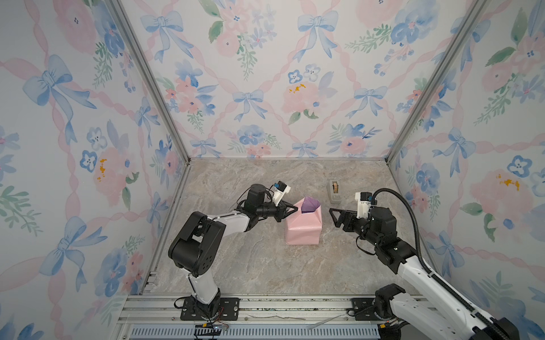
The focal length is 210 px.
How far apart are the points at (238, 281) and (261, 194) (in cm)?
35.9
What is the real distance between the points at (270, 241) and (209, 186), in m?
0.451
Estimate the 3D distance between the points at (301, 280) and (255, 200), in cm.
37.2
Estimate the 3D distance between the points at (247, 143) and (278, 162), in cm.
21.2
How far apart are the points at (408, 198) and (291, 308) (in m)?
0.824
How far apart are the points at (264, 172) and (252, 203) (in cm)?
45.7
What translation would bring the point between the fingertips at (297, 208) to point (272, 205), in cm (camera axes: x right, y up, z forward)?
-9.9, 2.2, -6.2
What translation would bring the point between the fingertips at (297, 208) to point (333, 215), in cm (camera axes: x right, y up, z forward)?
11.9, -0.8, -10.9
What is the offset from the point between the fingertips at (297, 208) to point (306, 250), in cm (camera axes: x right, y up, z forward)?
4.4, -18.0, 2.8
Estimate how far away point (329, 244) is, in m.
0.920
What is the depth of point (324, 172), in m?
1.191
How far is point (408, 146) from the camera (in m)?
1.127
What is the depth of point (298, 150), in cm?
124.8
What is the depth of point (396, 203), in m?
1.058
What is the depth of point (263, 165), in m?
1.224
